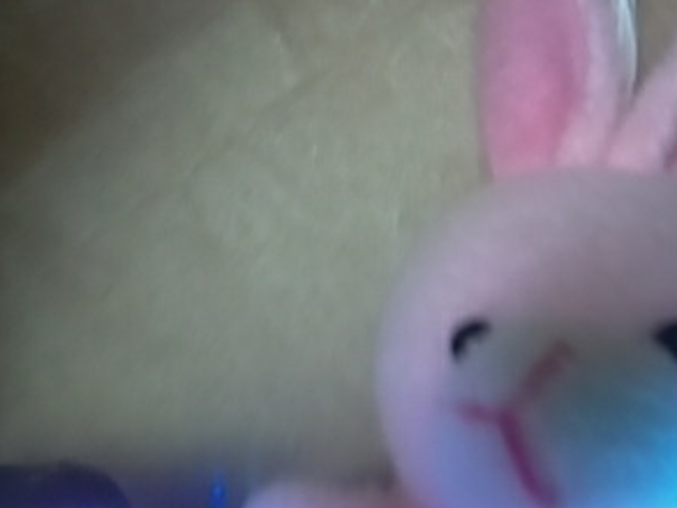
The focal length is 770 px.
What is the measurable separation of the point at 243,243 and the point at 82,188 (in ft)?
0.06

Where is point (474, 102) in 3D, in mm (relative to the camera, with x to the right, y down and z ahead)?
(14, -16, 80)

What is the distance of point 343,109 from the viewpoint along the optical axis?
0.270ft

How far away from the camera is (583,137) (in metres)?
0.07

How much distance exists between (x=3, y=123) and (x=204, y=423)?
0.128 ft

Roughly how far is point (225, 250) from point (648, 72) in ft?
0.16

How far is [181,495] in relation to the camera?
8.4cm

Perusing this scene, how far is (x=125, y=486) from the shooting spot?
0.08 metres

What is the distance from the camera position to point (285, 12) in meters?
0.08

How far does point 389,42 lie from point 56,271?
0.145 ft

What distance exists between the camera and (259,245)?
0.273 feet

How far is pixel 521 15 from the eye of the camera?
78mm

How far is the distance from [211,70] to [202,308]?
26 mm

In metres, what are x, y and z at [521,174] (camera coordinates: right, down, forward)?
(0.019, -0.008, 0.077)

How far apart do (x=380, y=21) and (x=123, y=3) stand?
0.090ft

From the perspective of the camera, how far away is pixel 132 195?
0.09m

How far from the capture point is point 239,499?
8.3 cm

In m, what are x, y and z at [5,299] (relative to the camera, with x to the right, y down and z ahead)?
(-0.037, 0.005, 0.087)
